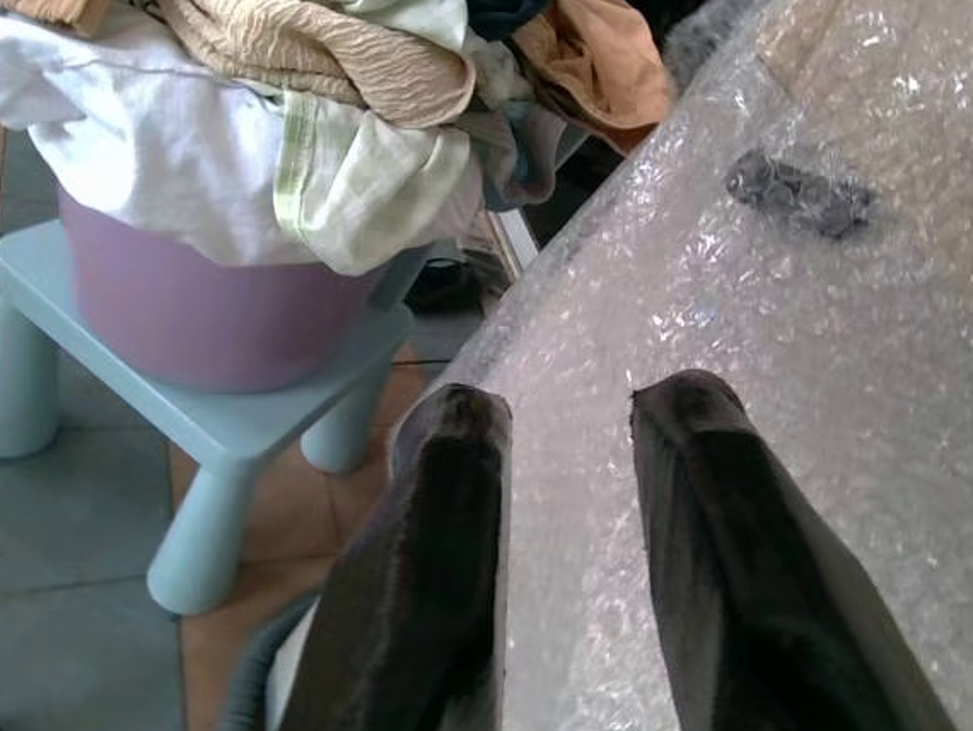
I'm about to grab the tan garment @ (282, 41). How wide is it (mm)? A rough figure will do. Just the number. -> 40
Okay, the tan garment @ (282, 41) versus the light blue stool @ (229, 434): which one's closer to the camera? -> tan garment
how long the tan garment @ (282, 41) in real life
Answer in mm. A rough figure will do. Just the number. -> 152
